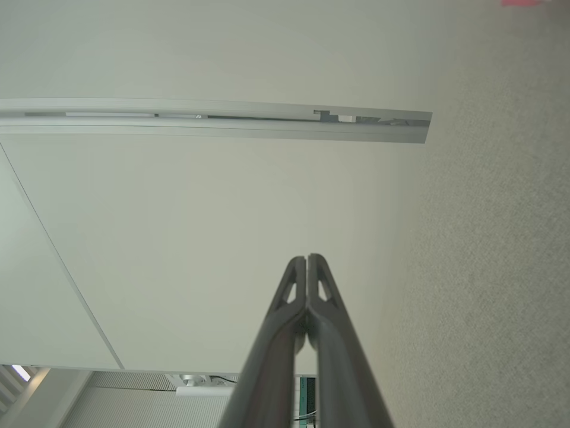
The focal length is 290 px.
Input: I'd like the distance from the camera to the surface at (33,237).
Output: 84.6 centimeters
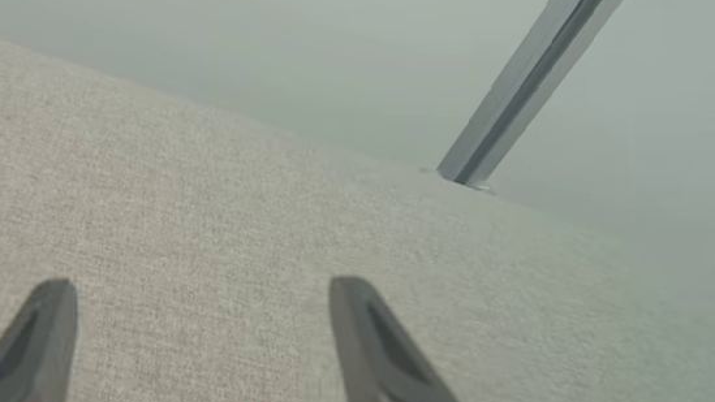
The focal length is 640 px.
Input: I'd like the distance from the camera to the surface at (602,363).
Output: 29.8 centimeters
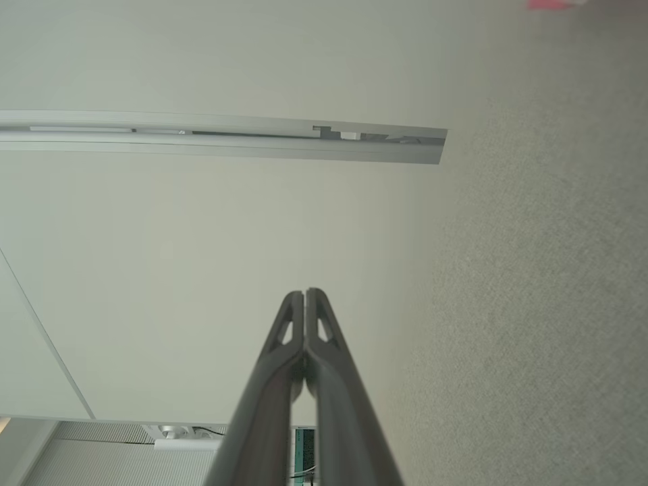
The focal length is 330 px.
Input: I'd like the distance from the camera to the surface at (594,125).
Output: 17.2 centimeters
